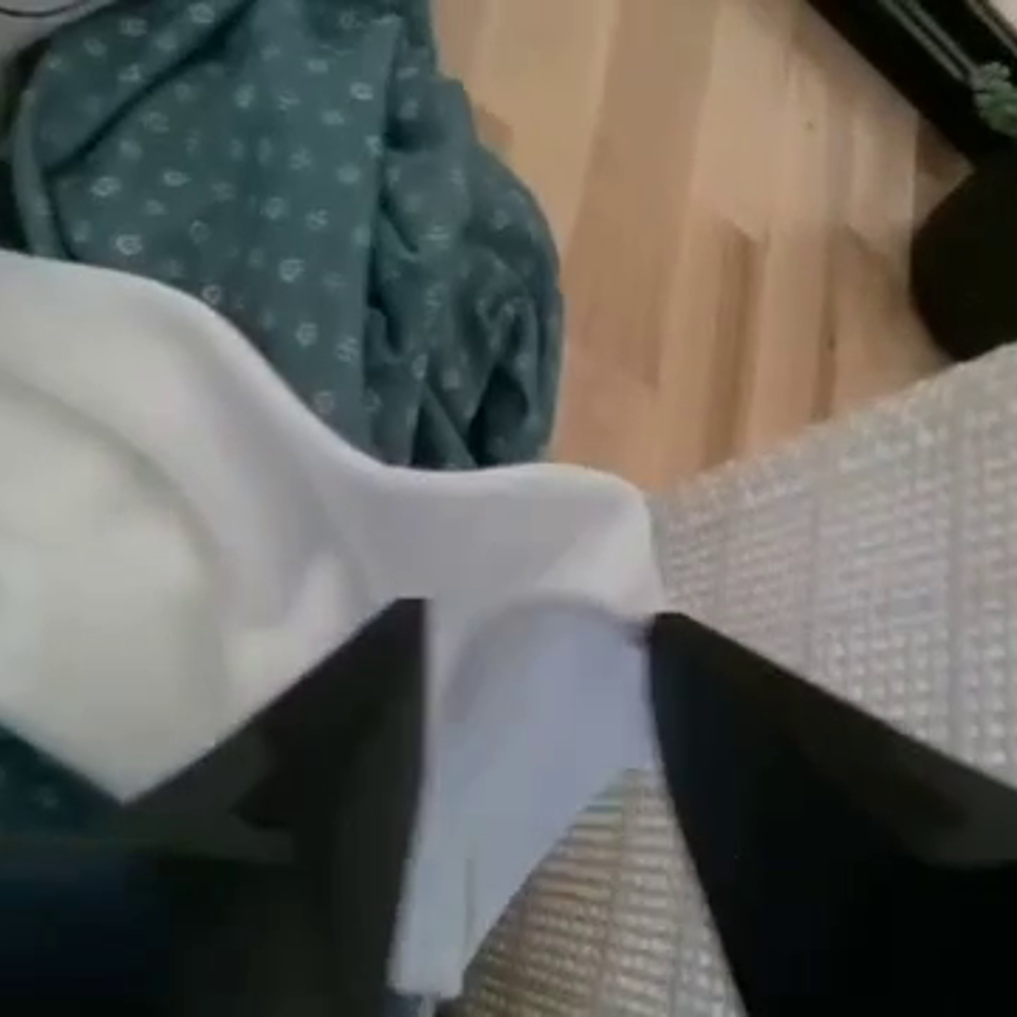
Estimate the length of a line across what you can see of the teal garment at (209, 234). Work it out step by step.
Real span ≈ 8.5 cm
Endpoints: (24, 234), (546, 234)
Apparent span = 546 − 24 = 522 px
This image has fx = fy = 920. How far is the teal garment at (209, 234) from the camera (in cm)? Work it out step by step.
Depth = focal length × real span / apparent span = 920 × 8.5 / 522 = 15.0 cm
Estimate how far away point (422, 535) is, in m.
0.12
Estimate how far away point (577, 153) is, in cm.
28.9
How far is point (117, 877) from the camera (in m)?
0.04
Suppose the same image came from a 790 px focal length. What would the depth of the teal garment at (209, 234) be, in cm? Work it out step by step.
Depth = focal length × real span / apparent span = 790 × 8.5 / 522 = 12.9 cm
